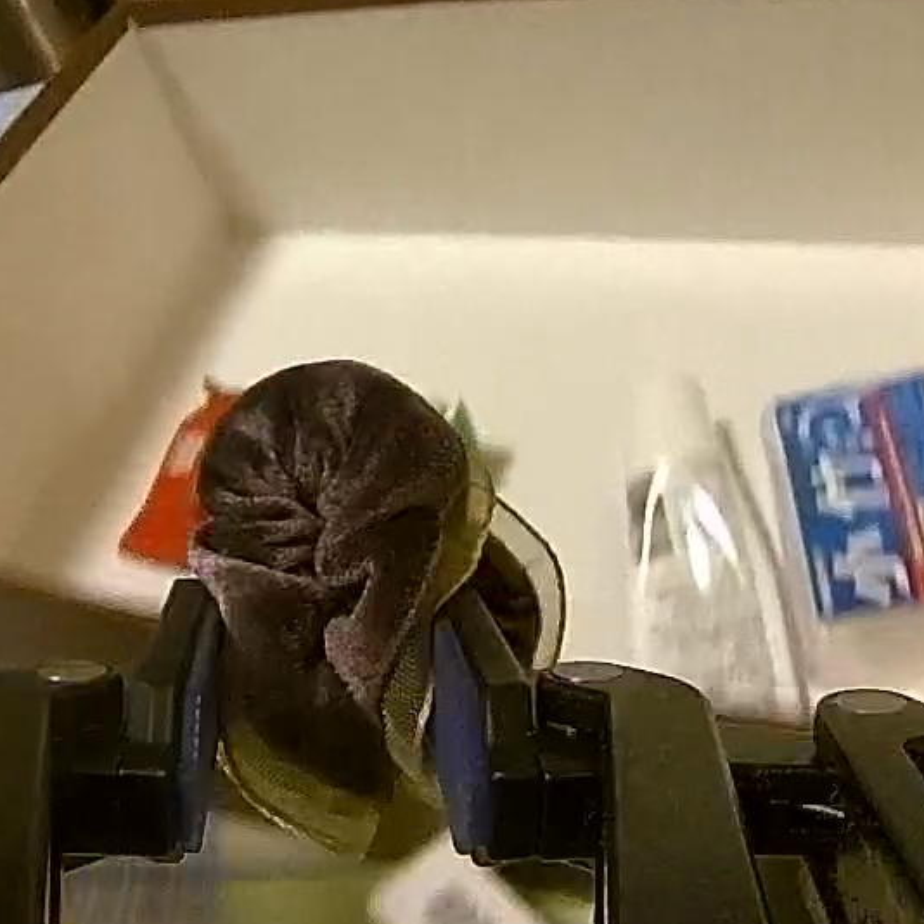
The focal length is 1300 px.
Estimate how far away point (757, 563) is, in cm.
33.1
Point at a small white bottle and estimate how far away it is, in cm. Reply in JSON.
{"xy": [705, 580], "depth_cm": 33.4}
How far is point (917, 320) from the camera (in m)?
0.393
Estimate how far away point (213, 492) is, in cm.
13.9
